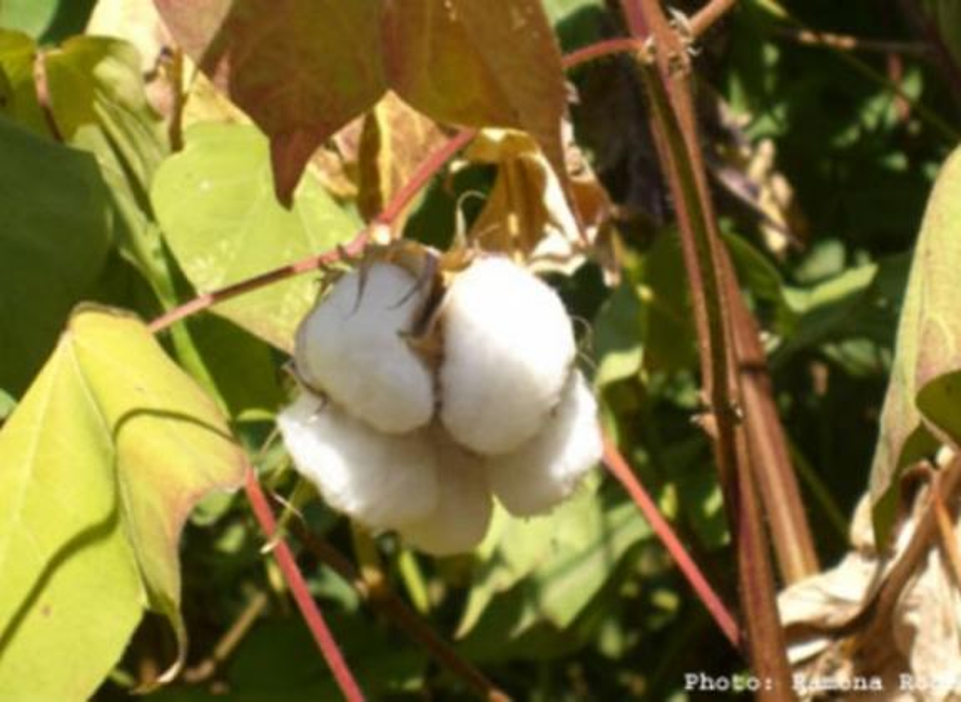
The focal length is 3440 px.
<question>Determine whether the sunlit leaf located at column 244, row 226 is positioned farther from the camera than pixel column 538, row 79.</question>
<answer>yes</answer>
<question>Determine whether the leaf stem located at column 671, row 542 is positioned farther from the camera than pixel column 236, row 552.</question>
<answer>no</answer>
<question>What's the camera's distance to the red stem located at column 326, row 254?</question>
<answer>Its depth is about 71.7 centimetres.</answer>
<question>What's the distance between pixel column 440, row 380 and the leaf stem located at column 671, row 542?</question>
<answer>approx 8.6 centimetres</answer>
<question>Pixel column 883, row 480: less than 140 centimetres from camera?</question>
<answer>yes</answer>
